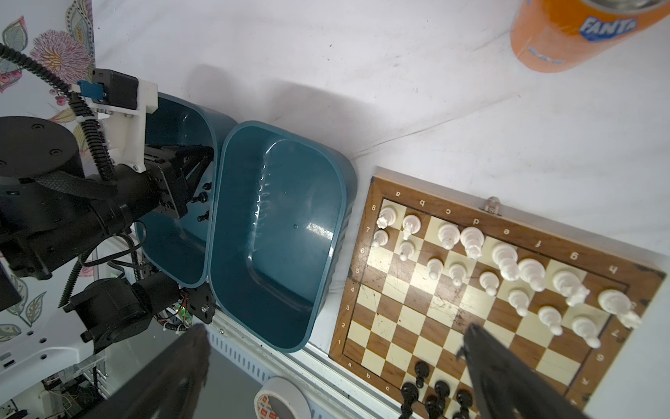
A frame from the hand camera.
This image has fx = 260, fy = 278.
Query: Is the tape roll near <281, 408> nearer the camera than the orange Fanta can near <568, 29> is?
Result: No
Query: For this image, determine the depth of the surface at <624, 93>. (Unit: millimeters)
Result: 195 mm
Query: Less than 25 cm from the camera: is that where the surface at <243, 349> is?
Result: No
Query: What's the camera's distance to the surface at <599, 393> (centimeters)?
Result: 25.2 cm
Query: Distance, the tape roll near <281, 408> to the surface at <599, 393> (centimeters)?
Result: 41.3 cm
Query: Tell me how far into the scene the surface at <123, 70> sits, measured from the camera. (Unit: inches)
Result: 17.8 in
